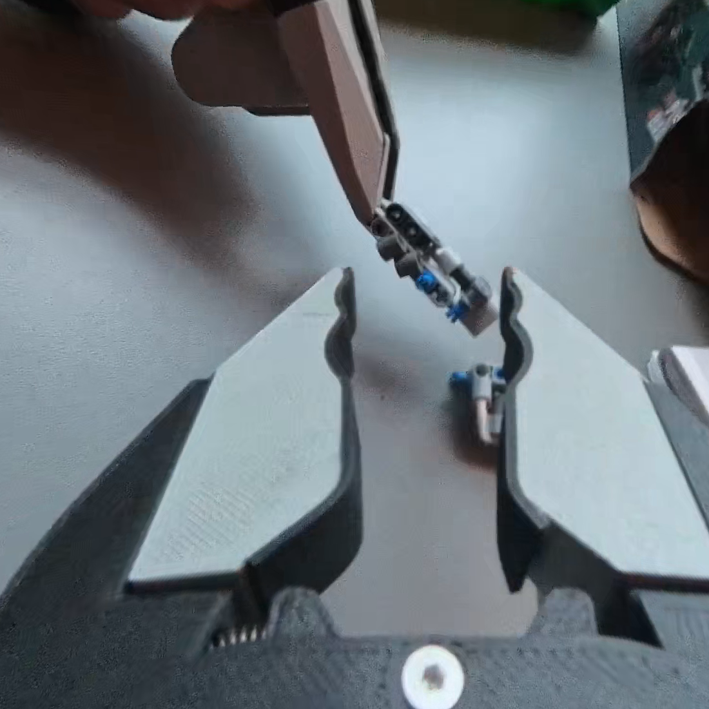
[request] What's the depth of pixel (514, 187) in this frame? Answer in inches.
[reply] 11.2
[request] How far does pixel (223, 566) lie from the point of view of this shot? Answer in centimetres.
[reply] 6.8
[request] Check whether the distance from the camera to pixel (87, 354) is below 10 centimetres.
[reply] no
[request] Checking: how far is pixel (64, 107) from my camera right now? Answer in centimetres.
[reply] 19.9
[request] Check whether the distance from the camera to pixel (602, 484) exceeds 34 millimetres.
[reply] yes
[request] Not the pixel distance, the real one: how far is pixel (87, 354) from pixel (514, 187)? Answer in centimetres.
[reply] 22.8
